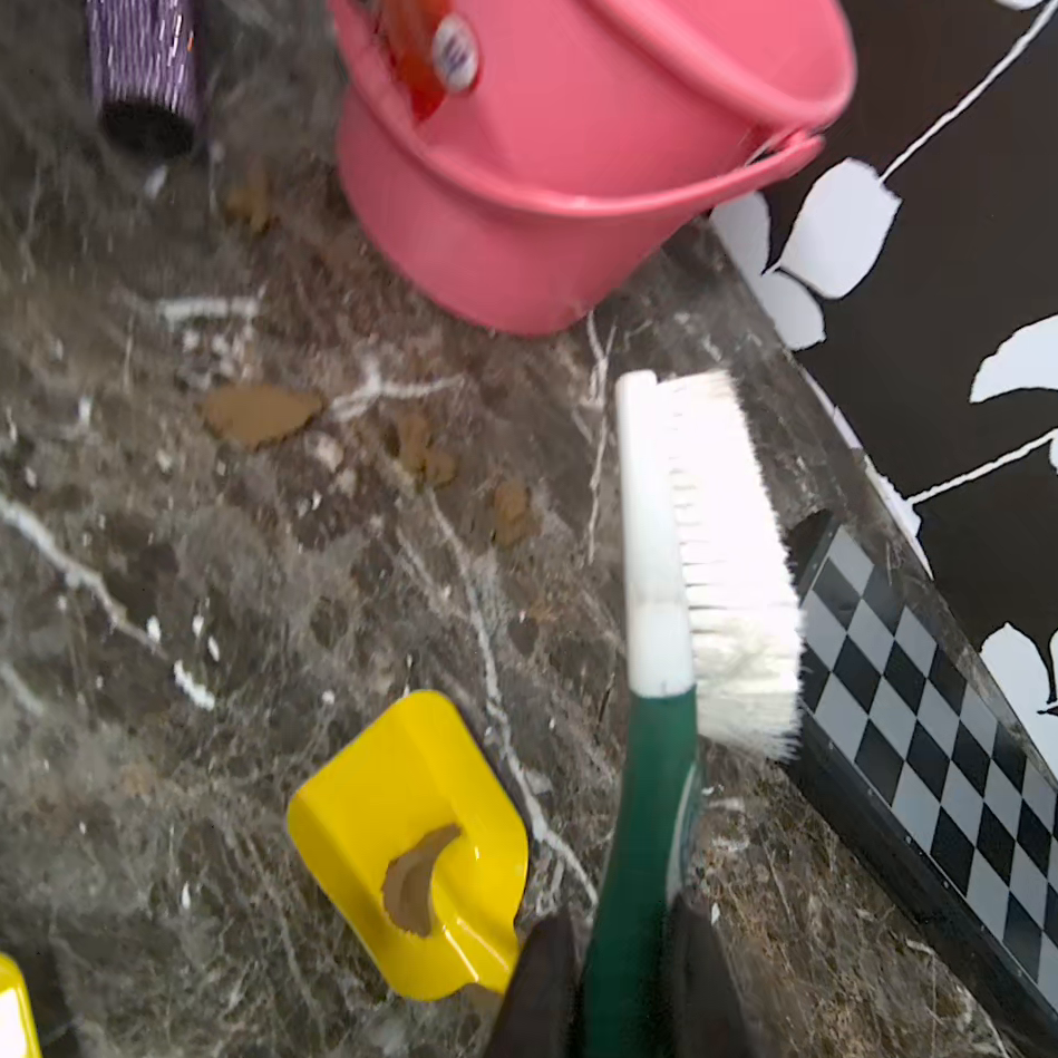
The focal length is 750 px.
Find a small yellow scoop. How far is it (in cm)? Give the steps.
Location: (413, 816)
Opposite edges: (346, 921), (512, 803)
Size in the image = √((512 - 346)² + (921 - 803)²) = 204 px
True size ≈ 6.7 cm
Distance from the camera = focal length · true size / size in the image = 750 · 6.7 / 204 = 24.6 cm
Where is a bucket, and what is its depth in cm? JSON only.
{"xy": [591, 66], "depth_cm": 26.1}
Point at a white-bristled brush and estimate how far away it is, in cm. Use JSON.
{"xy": [706, 552], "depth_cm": 12.6}
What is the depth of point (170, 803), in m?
0.24
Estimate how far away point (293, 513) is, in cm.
29.5
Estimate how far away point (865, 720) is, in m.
0.41
